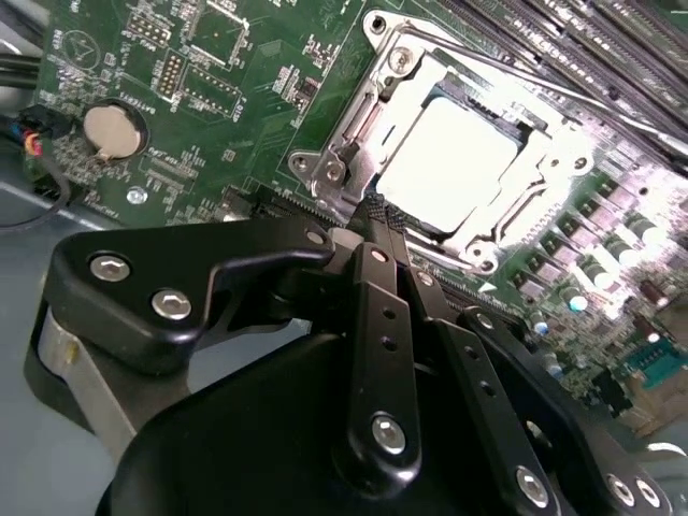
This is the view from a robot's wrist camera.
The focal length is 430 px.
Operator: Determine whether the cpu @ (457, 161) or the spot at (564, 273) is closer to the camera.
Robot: The cpu @ (457, 161).
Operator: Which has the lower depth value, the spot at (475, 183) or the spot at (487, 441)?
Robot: The spot at (487, 441).
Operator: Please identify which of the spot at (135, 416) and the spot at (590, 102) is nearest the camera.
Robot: The spot at (135, 416).
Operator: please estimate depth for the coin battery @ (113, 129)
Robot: 155 mm.
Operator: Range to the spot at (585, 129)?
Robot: 158 mm.
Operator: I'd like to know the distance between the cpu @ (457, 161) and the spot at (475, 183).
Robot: 12 mm.
